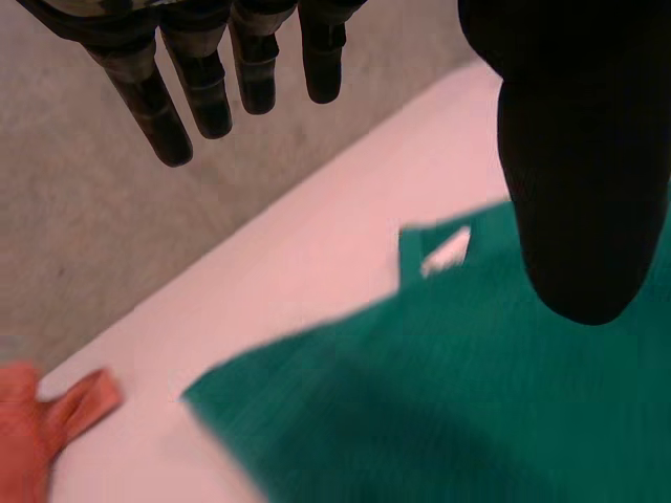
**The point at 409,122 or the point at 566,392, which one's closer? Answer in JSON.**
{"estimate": "point at 566,392"}

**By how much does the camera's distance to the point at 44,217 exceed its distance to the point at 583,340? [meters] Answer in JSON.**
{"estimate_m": 0.313}

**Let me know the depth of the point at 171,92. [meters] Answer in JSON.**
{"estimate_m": 0.592}

